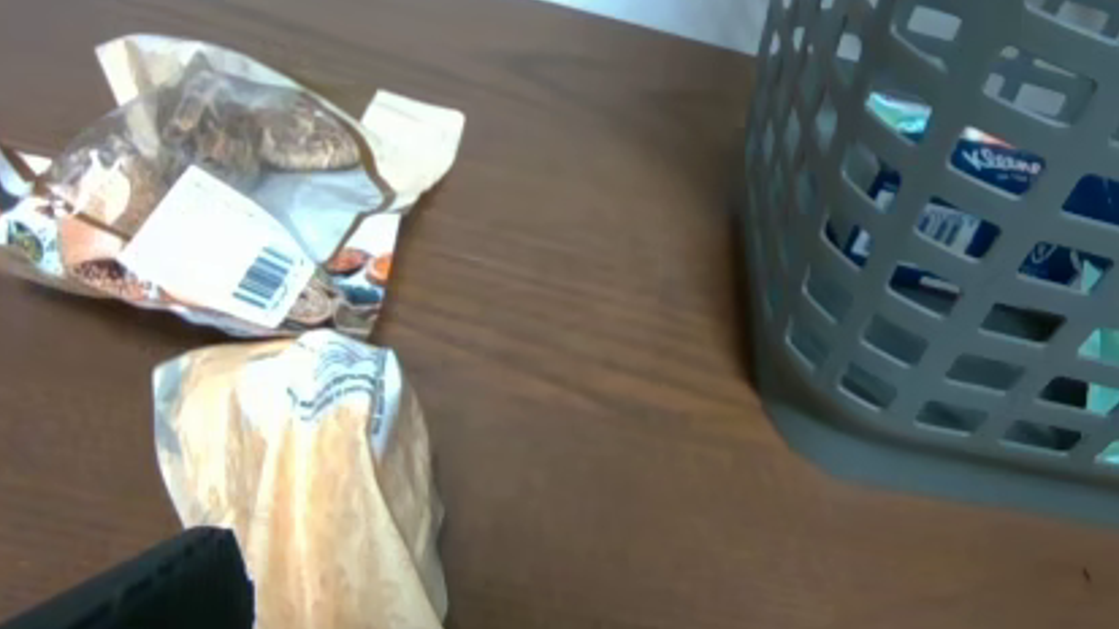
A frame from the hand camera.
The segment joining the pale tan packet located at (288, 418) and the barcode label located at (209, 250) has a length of 0.08 metres.
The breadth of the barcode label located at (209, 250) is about 0.05 metres.
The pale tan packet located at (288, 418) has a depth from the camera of 0.22 metres.
